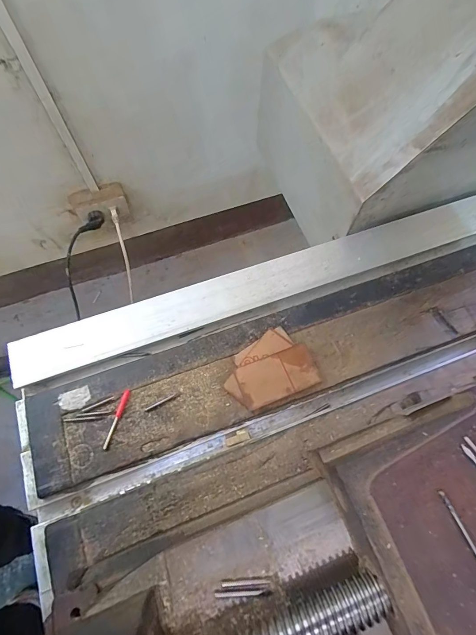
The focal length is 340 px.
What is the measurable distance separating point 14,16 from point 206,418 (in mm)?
646

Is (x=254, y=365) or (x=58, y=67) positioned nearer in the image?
(x=254, y=365)

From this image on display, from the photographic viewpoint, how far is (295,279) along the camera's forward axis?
34.7 cm

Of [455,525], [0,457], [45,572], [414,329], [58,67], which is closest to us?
[455,525]

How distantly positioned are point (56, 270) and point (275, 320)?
93.3cm

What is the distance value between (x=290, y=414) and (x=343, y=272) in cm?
15.3

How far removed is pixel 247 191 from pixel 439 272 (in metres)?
0.81

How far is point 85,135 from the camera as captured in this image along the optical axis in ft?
2.40

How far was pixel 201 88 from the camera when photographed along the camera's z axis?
75.7cm

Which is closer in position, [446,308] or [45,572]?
[45,572]

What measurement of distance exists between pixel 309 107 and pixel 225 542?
16.53 inches

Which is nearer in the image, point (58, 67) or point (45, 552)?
point (45, 552)

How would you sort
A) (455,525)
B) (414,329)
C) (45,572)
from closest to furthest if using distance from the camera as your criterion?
(455,525)
(45,572)
(414,329)

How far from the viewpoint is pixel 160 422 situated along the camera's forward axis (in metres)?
0.29

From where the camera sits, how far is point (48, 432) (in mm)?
279

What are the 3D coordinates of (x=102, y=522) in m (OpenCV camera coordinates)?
(-0.101, 0.154, 0.258)

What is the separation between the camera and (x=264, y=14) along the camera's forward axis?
69.3 centimetres

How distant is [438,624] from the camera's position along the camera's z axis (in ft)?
0.52

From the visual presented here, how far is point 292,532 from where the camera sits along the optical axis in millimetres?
205

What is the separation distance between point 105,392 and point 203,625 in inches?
6.90

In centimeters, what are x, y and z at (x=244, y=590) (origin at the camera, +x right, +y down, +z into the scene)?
(0.4, 15.3, 19.3)

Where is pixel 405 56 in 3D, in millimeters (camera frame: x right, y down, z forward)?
(153, -237, 312)

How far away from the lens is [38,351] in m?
0.31
